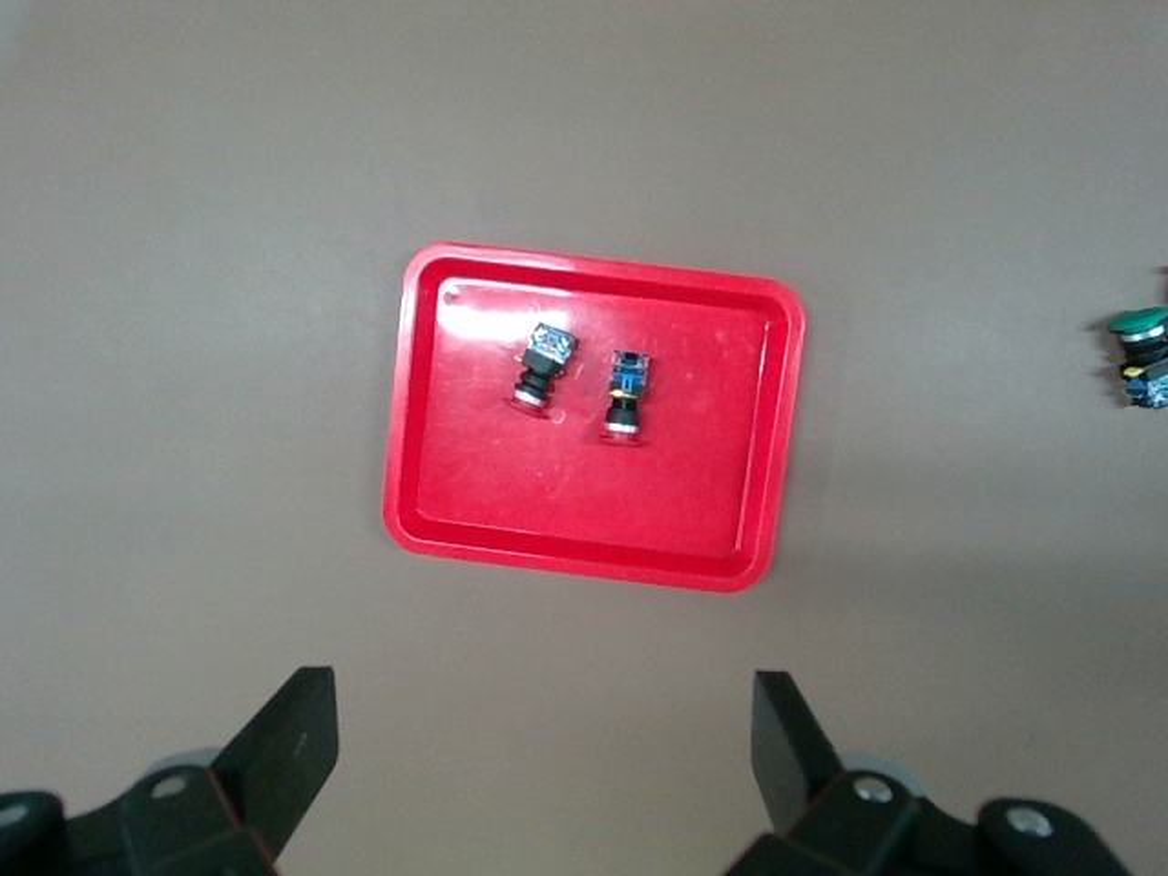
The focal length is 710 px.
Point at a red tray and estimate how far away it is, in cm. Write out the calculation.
Position in the image: (488, 484)
Edge pixels: (392, 393), (787, 441)
Span in pixels = √((787 - 392)² + (441 - 393)²) = 398 px
True span ≈ 33.4 cm
Distance = focal length · true span / span in pixels = 710 · 33.4 / 398 = 59.6 cm
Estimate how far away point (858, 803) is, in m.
0.102
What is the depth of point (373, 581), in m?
0.640
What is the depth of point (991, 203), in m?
0.591
